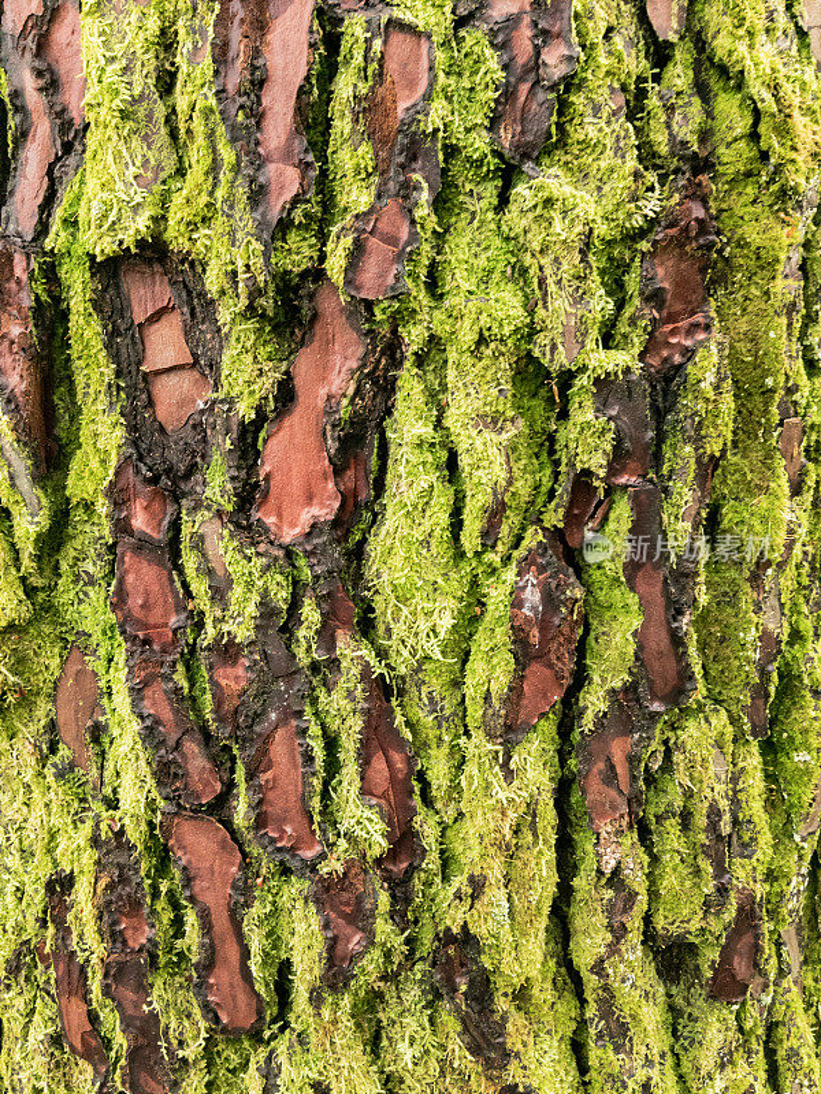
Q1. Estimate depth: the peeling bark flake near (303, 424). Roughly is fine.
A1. Seen from the camera, the peeling bark flake near (303, 424) lies at a depth of 385 mm.

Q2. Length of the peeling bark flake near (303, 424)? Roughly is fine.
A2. The length of the peeling bark flake near (303, 424) is about 110 mm.

